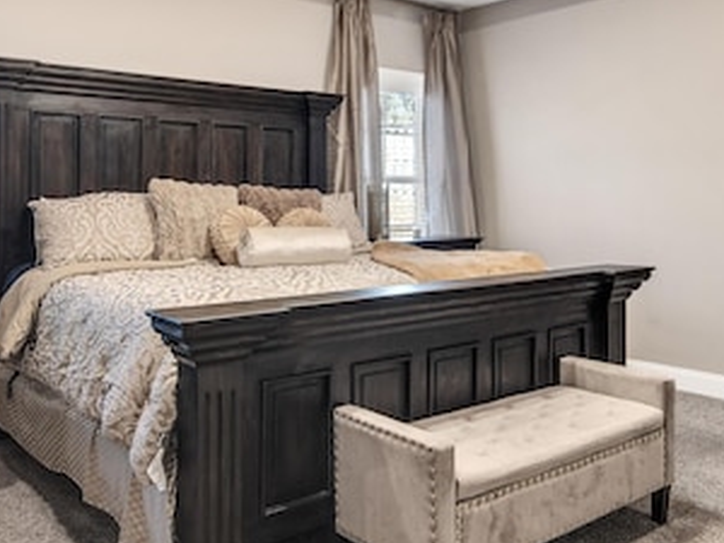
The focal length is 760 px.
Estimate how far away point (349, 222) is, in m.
4.676
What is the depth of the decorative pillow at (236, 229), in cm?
380.1
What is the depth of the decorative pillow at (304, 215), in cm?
405.5
